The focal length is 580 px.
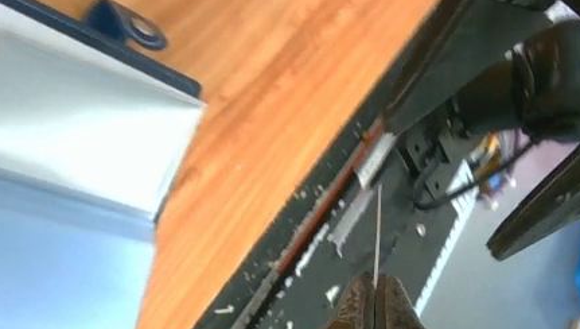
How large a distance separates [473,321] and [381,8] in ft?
0.94

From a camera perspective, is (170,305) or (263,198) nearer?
(170,305)

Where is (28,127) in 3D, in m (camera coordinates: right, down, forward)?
(-0.104, -0.014, 0.256)

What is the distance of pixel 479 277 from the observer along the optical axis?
20.72 inches

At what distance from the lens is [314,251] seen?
381mm

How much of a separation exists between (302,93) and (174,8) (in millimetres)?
96

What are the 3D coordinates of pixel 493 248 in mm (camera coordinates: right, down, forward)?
(56, 23, 152)

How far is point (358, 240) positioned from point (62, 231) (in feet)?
0.68

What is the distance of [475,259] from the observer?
522 millimetres

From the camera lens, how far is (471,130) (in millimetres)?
494

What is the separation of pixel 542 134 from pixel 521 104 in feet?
0.09

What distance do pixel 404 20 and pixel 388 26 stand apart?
24 millimetres

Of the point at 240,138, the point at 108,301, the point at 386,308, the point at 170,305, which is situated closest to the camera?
the point at 386,308

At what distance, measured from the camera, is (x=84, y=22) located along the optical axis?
27.7 centimetres

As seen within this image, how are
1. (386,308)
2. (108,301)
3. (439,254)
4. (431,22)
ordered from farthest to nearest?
(439,254), (108,301), (431,22), (386,308)

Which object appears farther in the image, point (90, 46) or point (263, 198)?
point (263, 198)

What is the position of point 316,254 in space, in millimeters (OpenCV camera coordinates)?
(19, 59, 382)

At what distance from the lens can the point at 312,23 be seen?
1.293ft

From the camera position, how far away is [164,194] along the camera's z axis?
0.30m

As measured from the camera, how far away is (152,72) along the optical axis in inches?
11.55

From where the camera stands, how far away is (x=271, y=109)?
0.36 m

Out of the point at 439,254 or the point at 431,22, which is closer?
the point at 431,22

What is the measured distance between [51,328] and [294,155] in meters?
0.17
